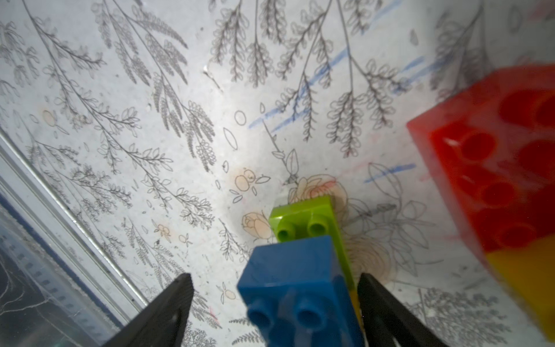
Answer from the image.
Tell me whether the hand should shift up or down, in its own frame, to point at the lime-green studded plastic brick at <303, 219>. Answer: up
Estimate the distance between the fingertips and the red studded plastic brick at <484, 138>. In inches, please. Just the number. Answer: 3.7
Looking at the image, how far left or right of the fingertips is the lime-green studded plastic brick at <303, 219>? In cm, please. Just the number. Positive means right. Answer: 1.3
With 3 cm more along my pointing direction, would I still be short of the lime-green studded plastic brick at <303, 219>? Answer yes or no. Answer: No.
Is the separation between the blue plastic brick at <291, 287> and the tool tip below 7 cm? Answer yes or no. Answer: Yes.
